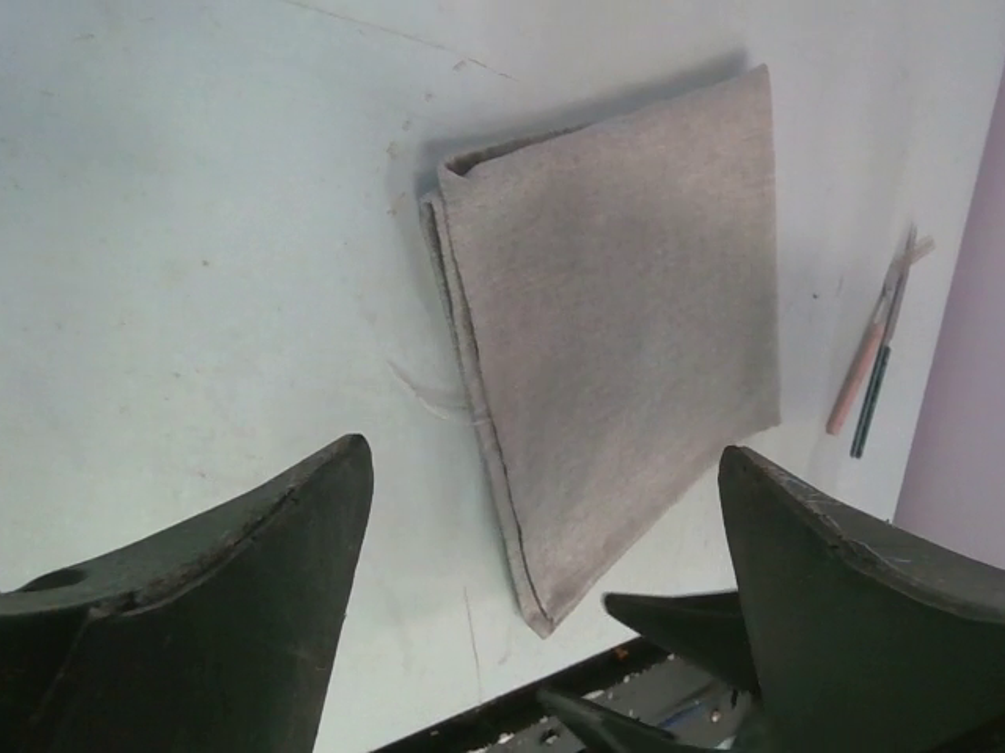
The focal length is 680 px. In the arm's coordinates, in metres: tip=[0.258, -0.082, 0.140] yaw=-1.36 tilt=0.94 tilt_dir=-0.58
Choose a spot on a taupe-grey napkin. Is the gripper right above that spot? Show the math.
Taupe-grey napkin: at (600, 223)
Where the gripper would land: (286, 356)
Gap right in the picture ≈ 0.163 m
Gap up in the picture ≈ 0.041 m
Picture right, in the arm's axes = (cos(yaw), sin(yaw)) = (cos(-1.36), sin(-1.36)) = (0.209, -0.978)
Picture up, in the arm's axes = (-sin(yaw), cos(yaw)) = (0.978, 0.209)
Move = gap right × picture right + gap up × picture up = 0.163 × (0.209, -0.978) + 0.041 × (0.978, 0.209) = (0.074, -0.151) m
Target = tip + move = (0.258, -0.082) + (0.074, -0.151) = (0.332, -0.233) m
Distance to move = √(0.074² + (-0.151)²) = 0.168 m
Lined up (within 0.02 m)? 0.168 ≥ 0.02, so no
